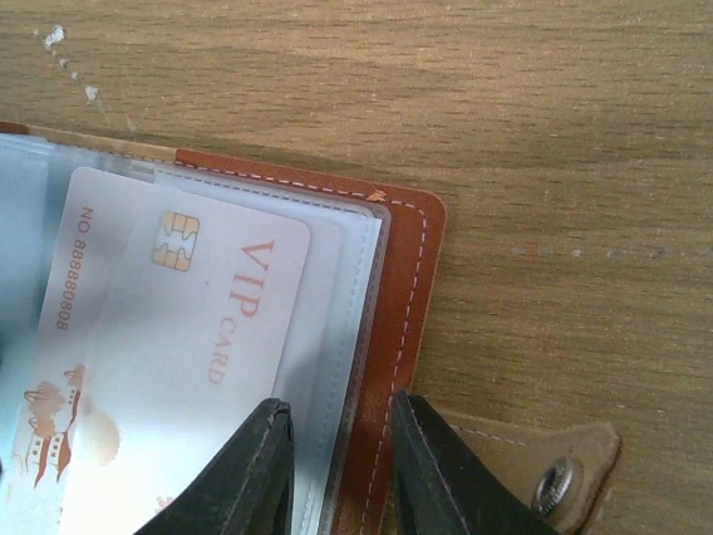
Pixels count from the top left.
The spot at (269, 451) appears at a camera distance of 7.6 centimeters.
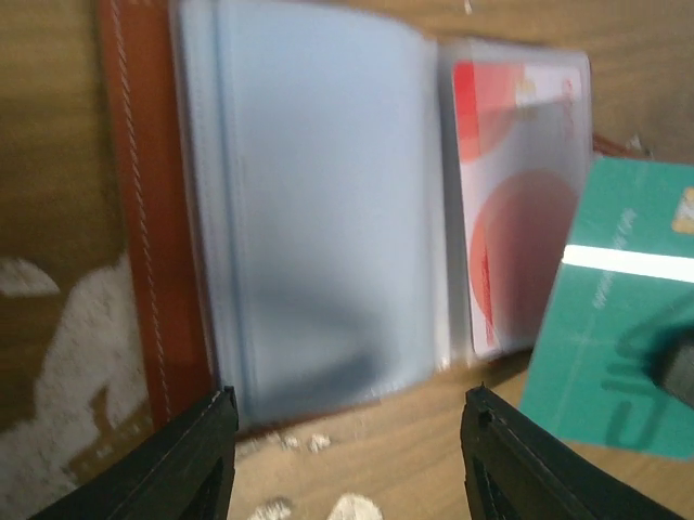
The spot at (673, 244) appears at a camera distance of 10.7 centimeters.
